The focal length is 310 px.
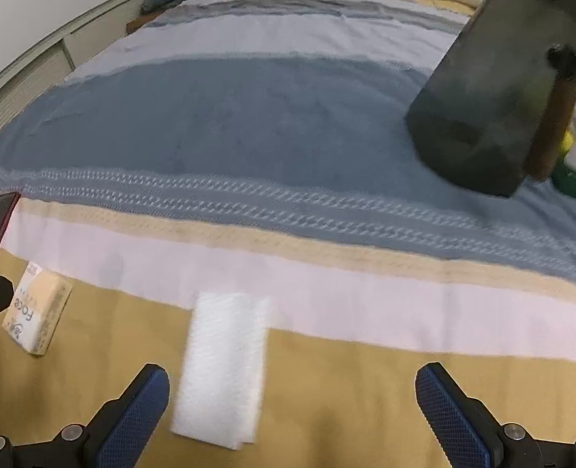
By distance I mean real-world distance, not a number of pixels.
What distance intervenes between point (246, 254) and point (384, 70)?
1.397ft

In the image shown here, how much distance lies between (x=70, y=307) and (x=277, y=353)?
0.223 meters

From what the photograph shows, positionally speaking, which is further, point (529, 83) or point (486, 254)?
point (486, 254)

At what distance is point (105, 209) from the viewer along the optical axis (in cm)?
34.9

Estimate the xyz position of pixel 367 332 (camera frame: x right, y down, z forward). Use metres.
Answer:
(0.064, 0.078, 0.248)

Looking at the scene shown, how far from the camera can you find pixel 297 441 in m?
0.201

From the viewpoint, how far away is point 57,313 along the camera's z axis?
0.266 m

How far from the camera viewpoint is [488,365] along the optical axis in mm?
219

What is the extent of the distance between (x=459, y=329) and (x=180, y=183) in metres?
0.326

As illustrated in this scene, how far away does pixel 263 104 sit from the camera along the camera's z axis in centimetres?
44.6

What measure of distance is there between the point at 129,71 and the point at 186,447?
0.716 meters

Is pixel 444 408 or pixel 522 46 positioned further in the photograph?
pixel 522 46

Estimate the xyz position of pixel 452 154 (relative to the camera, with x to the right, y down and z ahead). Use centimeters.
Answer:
(17.4, -9.1, 31.0)

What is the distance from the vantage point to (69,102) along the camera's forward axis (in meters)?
0.554

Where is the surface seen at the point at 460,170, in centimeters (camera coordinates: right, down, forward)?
(18.5, -7.5, 31.2)

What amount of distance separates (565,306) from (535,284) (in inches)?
1.88

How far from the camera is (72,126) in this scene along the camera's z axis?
18.95 inches

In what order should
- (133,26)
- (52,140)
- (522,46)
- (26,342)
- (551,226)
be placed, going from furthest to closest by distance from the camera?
(133,26)
(52,140)
(551,226)
(26,342)
(522,46)

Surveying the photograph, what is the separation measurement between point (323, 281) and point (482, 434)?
0.716ft

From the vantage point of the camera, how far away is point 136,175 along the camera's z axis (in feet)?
1.226

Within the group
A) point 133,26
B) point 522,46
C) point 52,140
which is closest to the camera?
point 522,46

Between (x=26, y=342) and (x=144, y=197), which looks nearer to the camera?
(x=26, y=342)

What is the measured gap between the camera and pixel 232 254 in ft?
0.990
